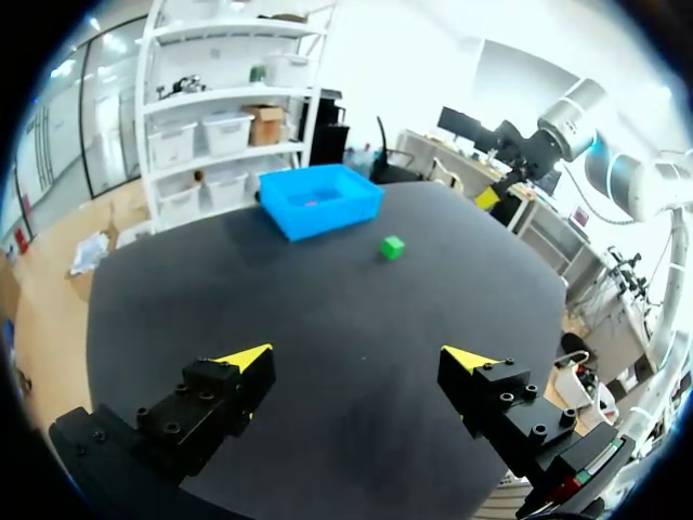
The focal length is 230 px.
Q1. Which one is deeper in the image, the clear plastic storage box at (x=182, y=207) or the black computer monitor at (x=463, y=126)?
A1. black computer monitor

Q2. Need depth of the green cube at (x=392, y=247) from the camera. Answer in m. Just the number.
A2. 0.42

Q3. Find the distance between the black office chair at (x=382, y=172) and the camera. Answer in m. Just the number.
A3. 1.61

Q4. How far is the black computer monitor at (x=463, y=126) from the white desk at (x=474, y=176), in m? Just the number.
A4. 0.73

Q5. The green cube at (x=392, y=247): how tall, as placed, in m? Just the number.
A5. 0.03

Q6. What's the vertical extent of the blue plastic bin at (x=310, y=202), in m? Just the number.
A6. 0.07

